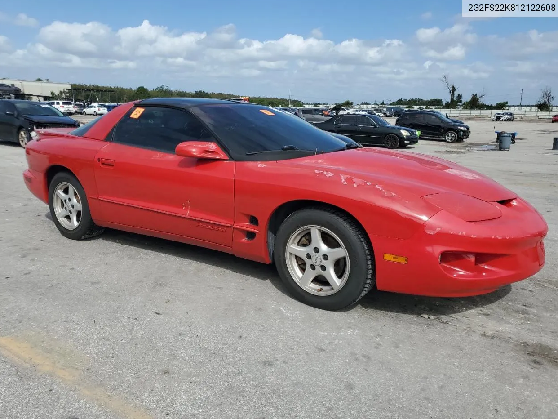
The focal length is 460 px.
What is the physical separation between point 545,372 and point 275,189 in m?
1.96

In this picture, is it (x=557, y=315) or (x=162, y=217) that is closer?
(x=557, y=315)

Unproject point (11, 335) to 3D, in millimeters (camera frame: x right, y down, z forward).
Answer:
(-1628, 763, 2815)

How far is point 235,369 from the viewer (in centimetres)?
249

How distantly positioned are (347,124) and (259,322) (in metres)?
17.2

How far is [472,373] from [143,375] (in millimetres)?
1758

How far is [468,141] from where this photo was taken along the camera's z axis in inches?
923

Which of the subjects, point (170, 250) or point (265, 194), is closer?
point (265, 194)

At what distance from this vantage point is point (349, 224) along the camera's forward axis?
9.98 feet

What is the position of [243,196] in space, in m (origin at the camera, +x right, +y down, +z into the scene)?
(-0.27, -0.10, 3.45)

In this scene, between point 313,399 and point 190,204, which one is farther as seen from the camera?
point 190,204

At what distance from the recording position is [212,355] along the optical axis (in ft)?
8.64

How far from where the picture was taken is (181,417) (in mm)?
2109

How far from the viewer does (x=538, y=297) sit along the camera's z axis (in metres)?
3.50

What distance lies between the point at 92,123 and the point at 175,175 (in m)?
1.47

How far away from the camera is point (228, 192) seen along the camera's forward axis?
3.51 meters

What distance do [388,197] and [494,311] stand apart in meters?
1.20

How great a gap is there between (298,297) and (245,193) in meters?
0.85

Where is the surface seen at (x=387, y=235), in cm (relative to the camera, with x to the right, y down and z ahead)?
(68, 16, 290)

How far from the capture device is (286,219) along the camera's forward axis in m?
3.29

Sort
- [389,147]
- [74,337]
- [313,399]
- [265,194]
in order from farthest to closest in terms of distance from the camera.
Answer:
[389,147]
[265,194]
[74,337]
[313,399]

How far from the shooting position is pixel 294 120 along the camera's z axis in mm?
4485

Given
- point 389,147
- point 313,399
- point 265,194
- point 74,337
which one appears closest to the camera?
point 313,399
